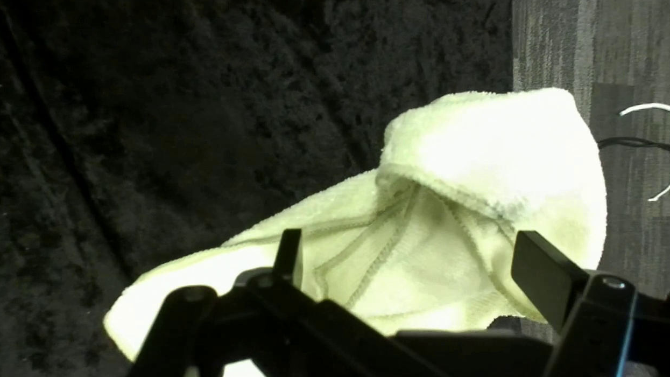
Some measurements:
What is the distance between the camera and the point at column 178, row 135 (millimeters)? The camera is 214mm from the point at column 178, row 135.
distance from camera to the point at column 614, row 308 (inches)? Looks like 3.9in.
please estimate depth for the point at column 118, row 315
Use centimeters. Looks like 20.3cm.
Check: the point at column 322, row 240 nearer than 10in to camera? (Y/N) Y
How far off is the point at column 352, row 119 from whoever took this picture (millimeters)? Somewhere near 232mm.
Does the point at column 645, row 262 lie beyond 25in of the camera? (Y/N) Y
